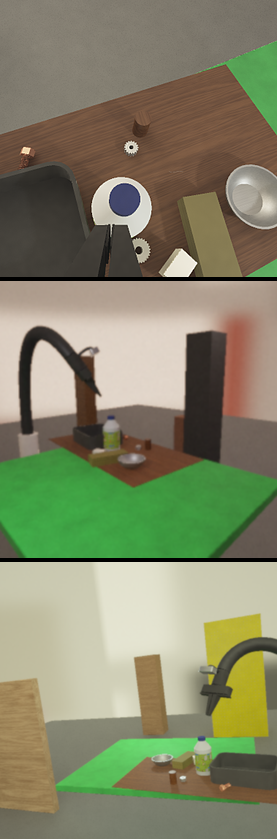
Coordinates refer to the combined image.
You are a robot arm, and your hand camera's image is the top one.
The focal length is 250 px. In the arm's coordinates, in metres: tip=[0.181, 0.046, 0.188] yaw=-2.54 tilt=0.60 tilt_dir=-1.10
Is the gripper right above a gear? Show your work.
Gear: at (143, 247)
Going straight down, the gripper lands at: (106, 244)
Error right in the image ≈ 0.051 m
Error up in the image ≈ -0.005 m
Image right, in the arm's axes = (cos(yaw), sin(yaw)) = (cos(-2.54), sin(-2.54)) = (-0.824, -0.566)
Image up, in the arm's axes = (-sin(yaw), cos(yaw)) = (0.566, -0.824)
Move = error right * image right + error up * image up = 0.051 * (-0.824, -0.566) + (-0.005) * (0.566, -0.824) = (-0.045, -0.025) m
Target = tip + move = (0.181, 0.046) + (-0.045, -0.025) = (0.136, 0.021) m
Distance to move = sqrt((-0.045)^2 + (-0.025)^2) = 0.051 m
Lined up (within 0.02 m)? 0.051 >= 0.02, so no
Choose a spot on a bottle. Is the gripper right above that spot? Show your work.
Bottle: at (122, 204)
Going straight down, the gripper lands at: (106, 244)
Error right in the image ≈ 0.012 m
Error up in the image ≈ 0.030 m
Image right, in the arm's axes = (cos(yaw), sin(yaw)) = (cos(-2.54), sin(-2.54)) = (-0.824, -0.566)
Image up, in the arm's axes = (-sin(yaw), cos(yaw)) = (0.566, -0.824)
Move = error right * image right + error up * image up = 0.012 * (-0.824, -0.566) + 0.030 * (0.566, -0.824) = (0.007, -0.032) m
Target = tip + move = (0.181, 0.046) + (0.007, -0.032) = (0.188, 0.014) m
Distance to move = sqrt(0.007^2 + (-0.032)^2) = 0.033 m
Lined up (within 0.02 m)? 0.033 >= 0.02, so no
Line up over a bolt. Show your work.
Bolt: at (25, 156)
Going straight down, the gripper lands at: (106, 244)
Error right in the image ≈ -0.126 m
Error up in the image ≈ 0.124 m
Image right, in the arm's axes = (cos(yaw), sin(yaw)) = (cos(-2.54), sin(-2.54)) = (-0.824, -0.566)
Image up, in the arm's axes = (-sin(yaw), cos(yaw)) = (0.566, -0.824)
Move = error right * image right + error up * image up = -0.126 * (-0.824, -0.566) + 0.124 * (0.566, -0.824) = (0.174, -0.031) m
Target = tip + move = (0.181, 0.046) + (0.174, -0.031) = (0.355, 0.015) m
Distance to move = sqrt(0.174^2 + (-0.031)^2) = 0.177 m
Lined up before moving (within 0.02 m)? 0.177 >= 0.02, so no
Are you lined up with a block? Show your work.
Block: at (178, 268)
Going straight down, the gripper lands at: (106, 244)
Error right in the image ≈ 0.091 m
Error up in the image ≈ -0.030 m
Image right, in the arm's axes = (cos(yaw), sin(yaw)) = (cos(-2.54), sin(-2.54)) = (-0.824, -0.566)
Image up, in the arm's axes = (-sin(yaw), cos(yaw)) = (0.566, -0.824)
Move = error right * image right + error up * image up = 0.091 * (-0.824, -0.566) + (-0.030) * (0.566, -0.824) = (-0.092, -0.027) m
Target = tip + move = (0.181, 0.046) + (-0.092, -0.027) = (0.089, 0.019) m
Distance to move = sqrt((-0.092)^2 + (-0.027)^2) = 0.096 m
Lined up (within 0.02 m)? 0.096 >= 0.02, so no
